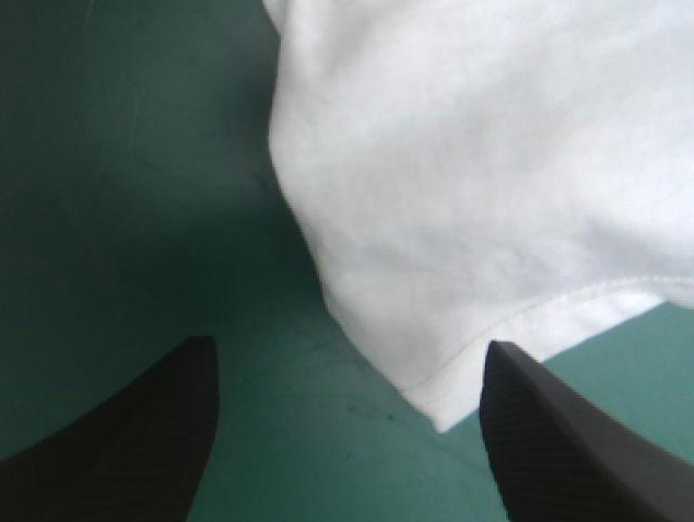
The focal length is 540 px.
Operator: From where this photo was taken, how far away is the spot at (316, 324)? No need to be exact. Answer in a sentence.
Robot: The spot at (316, 324) sits about 6 inches away.
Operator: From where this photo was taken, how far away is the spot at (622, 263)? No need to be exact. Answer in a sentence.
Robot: The spot at (622, 263) sits about 6 inches away.
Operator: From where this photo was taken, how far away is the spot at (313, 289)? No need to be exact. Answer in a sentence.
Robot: The spot at (313, 289) sits about 6 inches away.
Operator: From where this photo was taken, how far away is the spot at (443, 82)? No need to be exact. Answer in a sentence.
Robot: The spot at (443, 82) sits about 5 inches away.
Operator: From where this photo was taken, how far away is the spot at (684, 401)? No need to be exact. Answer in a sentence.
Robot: The spot at (684, 401) sits about 6 inches away.
